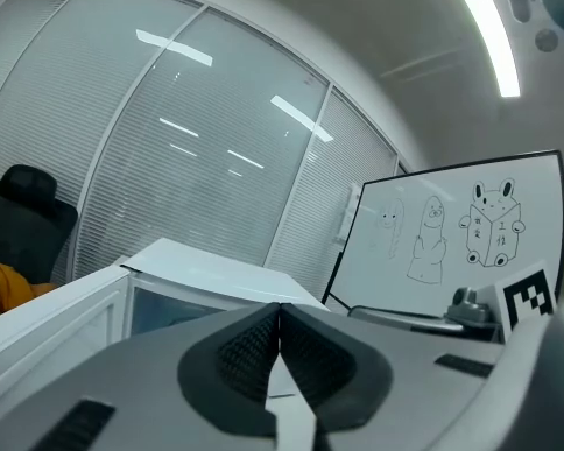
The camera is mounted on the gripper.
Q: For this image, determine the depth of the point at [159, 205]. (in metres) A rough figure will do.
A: Close to 0.76 metres.
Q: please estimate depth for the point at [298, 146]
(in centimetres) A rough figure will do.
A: Depth: 109 centimetres.
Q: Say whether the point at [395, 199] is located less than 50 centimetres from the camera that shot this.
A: No
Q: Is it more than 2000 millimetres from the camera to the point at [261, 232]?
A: No
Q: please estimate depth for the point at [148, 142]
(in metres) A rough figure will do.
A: 0.68 metres, roughly.
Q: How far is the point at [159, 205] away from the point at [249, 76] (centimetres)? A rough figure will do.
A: approx 92 centimetres
